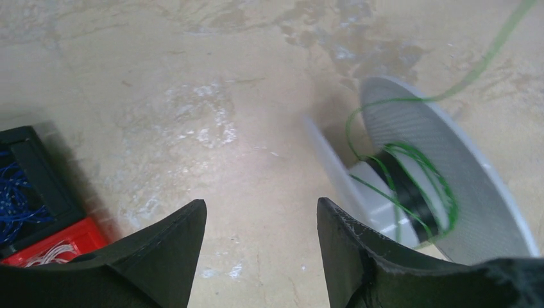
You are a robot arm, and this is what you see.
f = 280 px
**Is it more than 40 cm from the camera to point (436,185)? Write 1 for yes and 0 for no.**
0

**What's the range from the camera to point (306,67)? In centimetres, please. Just the number.**
31.5

**Give me the depth of point (442,221). In centimetres, please. Just the number.**
19.7

**i need the depth for point (70,94)
In centimetres, please. Just the number.**
32.7

**At what distance from the camera does point (240,173) appear? In centimetres, please. Just the number.**
33.6

